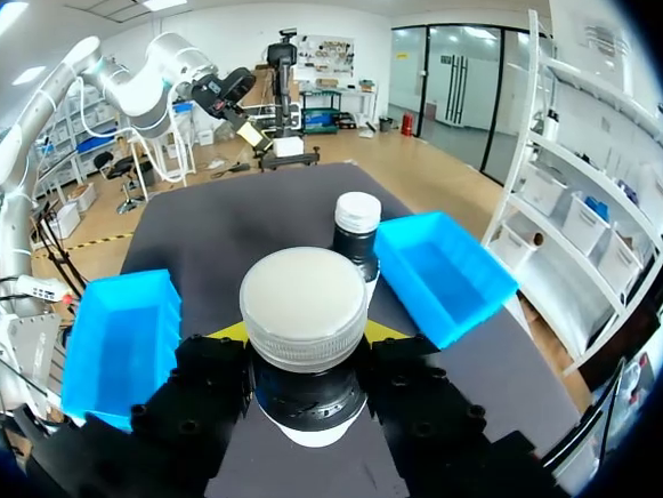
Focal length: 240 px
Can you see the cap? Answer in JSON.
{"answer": true}

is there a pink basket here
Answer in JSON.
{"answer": false}

